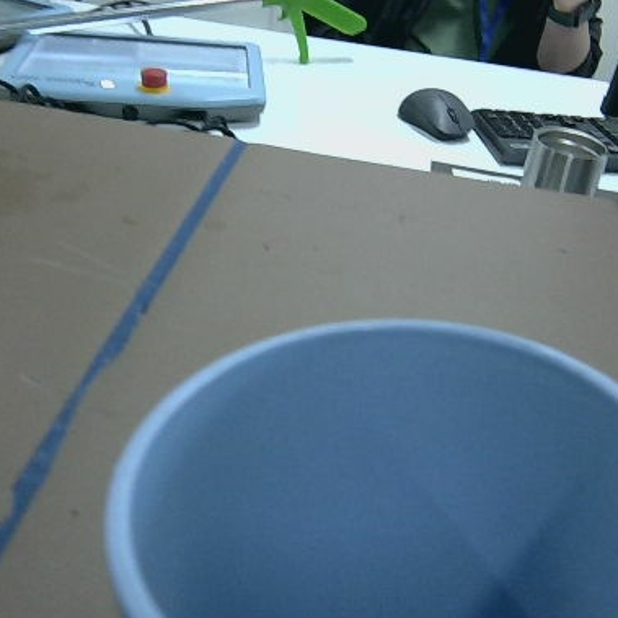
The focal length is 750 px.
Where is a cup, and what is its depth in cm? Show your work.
Location: (566, 158)
Edge pixels: (527, 154), (603, 166)
Apparent size = sqrt((603 - 527)**2 + (166 - 154)**2) = 77 px
True size ~ 5.6 cm
Distance from the camera = focal length * true size / apparent size = 750 * 5.6 / 77 = 54.5 cm
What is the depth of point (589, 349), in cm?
38.3
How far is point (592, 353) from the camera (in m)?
0.380
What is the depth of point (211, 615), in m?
0.156
